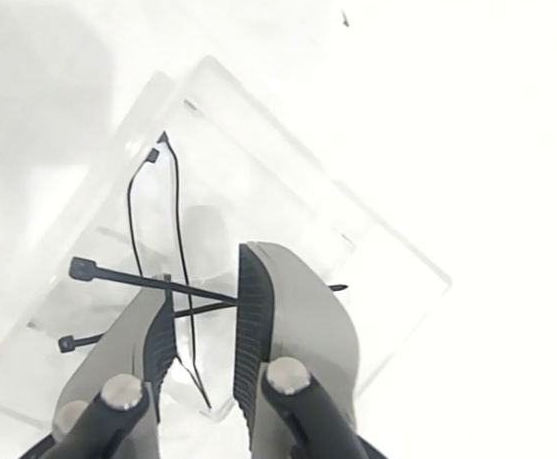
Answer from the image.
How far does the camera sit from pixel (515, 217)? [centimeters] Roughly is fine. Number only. 20
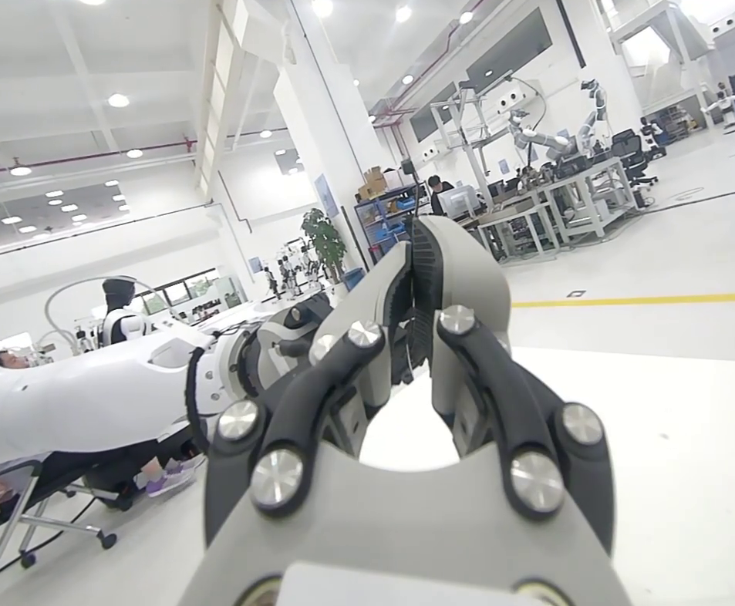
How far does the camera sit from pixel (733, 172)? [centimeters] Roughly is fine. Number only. 336
